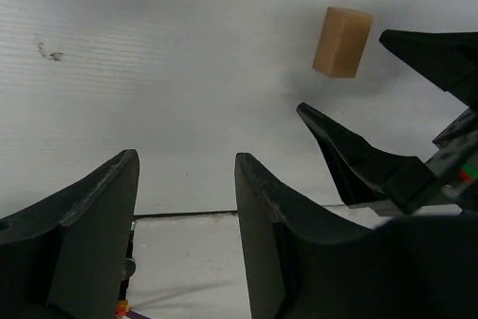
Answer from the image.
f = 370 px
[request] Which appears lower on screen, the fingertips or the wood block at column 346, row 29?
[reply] the fingertips
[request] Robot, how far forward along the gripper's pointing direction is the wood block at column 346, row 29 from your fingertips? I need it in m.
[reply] 0.140
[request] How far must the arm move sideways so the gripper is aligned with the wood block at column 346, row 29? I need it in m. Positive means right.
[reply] 0.112
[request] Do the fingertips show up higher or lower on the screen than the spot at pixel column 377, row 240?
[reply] higher
